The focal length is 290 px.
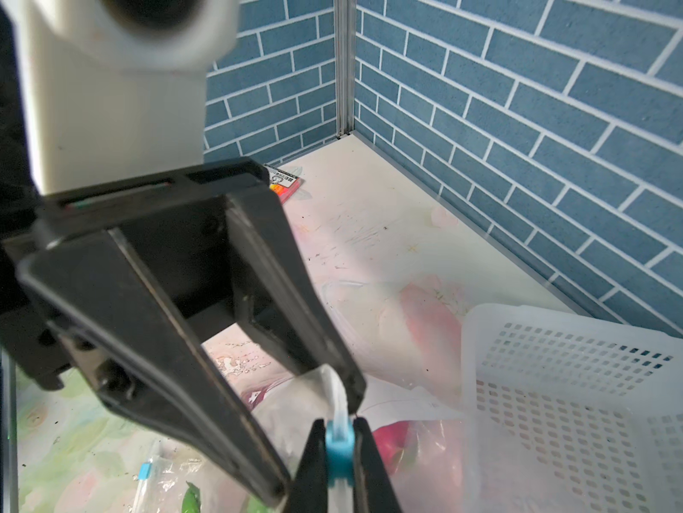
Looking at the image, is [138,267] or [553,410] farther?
[553,410]

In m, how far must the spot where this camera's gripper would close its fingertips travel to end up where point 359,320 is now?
0.342

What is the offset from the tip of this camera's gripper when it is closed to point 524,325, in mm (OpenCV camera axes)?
(207, 19, 234)

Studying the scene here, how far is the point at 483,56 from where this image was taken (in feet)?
1.387

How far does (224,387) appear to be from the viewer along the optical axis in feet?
0.276

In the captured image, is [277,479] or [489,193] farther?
[489,193]

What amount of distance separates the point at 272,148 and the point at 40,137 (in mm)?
660

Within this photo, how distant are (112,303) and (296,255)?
0.176 ft

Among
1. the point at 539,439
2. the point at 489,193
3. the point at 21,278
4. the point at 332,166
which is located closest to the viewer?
the point at 21,278

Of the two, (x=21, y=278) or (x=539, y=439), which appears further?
(x=539, y=439)

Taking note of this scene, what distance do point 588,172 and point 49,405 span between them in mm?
746

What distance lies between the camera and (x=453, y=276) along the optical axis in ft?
1.570

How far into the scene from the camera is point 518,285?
0.469m

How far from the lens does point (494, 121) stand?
451mm

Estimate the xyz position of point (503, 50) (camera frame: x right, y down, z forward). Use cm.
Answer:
(21.5, -25.5, 39.9)

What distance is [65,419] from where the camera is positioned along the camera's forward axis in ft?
1.131

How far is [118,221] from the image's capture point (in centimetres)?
8.0

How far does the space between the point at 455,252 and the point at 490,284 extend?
7.4 cm

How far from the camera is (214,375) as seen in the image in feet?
0.274

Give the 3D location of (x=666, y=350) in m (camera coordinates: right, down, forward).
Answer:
(0.339, 0.091, 0.309)

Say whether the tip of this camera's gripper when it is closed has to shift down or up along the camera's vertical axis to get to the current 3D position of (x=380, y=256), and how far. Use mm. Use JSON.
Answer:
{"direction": "up", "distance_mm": 53}

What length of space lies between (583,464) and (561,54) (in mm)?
440

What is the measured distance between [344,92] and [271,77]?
0.183m

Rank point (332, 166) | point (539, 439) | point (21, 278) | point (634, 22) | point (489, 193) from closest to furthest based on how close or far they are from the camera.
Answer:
point (21, 278), point (634, 22), point (539, 439), point (489, 193), point (332, 166)

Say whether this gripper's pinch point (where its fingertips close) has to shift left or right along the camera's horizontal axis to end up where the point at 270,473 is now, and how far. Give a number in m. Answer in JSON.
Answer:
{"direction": "left", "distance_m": 0.018}

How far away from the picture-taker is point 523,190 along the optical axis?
46.3 cm

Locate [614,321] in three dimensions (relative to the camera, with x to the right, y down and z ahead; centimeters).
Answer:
(40.2, 8.9, 43.4)
